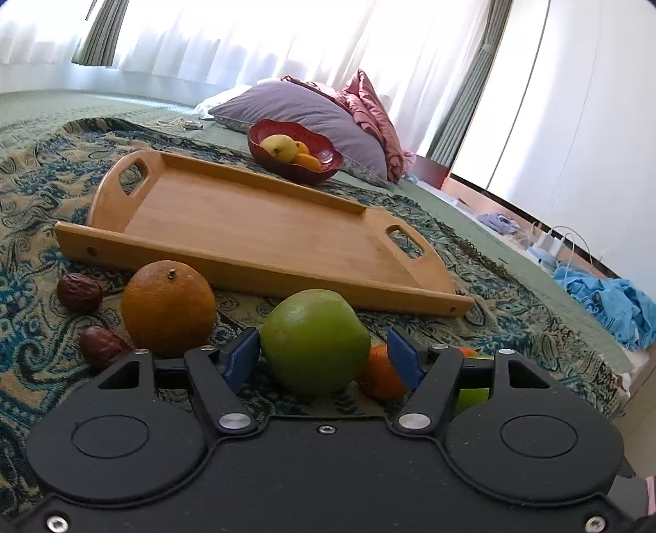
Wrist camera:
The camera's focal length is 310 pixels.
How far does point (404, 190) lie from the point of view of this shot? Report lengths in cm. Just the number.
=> 108.6
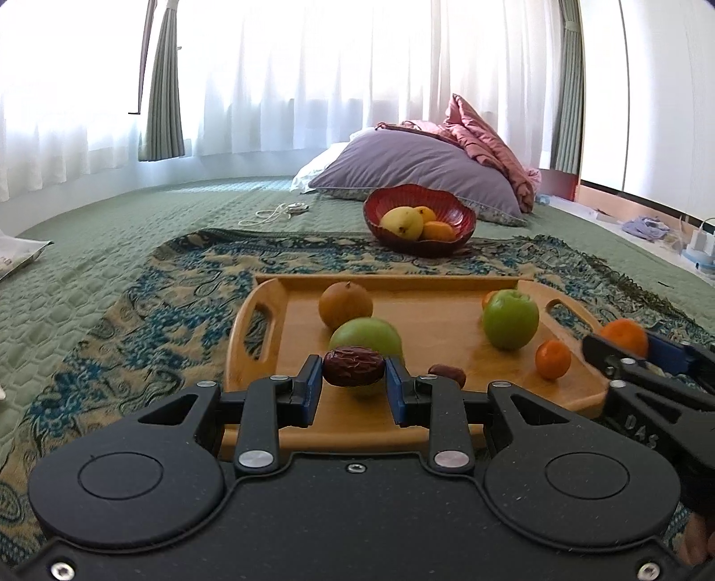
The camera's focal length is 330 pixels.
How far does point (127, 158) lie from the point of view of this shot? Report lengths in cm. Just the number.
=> 120.5
